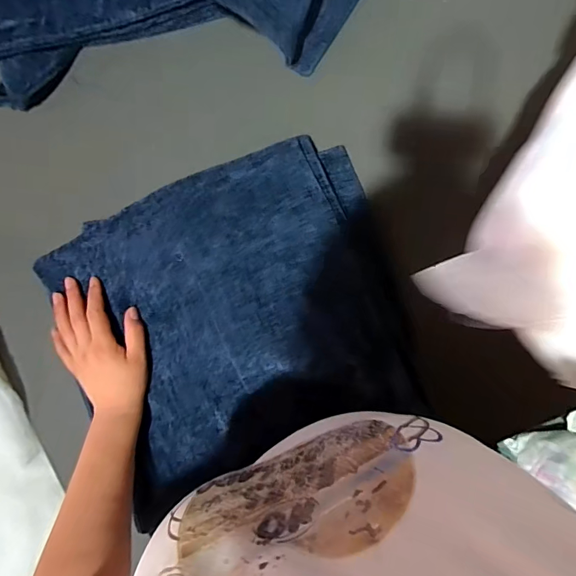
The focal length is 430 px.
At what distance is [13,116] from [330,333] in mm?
484

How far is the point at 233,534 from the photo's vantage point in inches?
10.78

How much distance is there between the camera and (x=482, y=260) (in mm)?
293

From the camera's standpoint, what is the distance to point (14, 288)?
0.611m

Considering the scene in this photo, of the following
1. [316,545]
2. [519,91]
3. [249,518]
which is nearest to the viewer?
[316,545]

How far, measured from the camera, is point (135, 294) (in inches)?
20.52

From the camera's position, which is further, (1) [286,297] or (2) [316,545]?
(1) [286,297]

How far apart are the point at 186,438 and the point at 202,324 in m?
0.146

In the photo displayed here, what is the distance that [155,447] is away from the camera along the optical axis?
52.9cm

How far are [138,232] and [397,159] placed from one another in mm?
315

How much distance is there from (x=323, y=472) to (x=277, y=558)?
0.206 ft

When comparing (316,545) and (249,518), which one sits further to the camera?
(249,518)

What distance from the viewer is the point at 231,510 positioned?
295 mm

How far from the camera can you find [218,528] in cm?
28.5

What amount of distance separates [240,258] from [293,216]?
7.9 cm

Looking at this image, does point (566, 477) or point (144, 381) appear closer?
point (144, 381)

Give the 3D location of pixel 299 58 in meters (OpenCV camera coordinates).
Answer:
(0.014, -0.271, 0.506)

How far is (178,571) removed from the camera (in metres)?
0.270

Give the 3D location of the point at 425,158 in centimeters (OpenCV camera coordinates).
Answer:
(16.1, -15.2, 50.1)

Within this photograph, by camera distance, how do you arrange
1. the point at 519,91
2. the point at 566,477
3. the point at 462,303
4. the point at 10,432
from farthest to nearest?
1. the point at 566,477
2. the point at 10,432
3. the point at 519,91
4. the point at 462,303

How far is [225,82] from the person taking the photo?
82.8cm

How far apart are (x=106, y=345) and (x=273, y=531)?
32.7 cm

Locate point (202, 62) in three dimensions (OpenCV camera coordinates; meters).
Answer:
(-0.155, -0.410, 0.778)
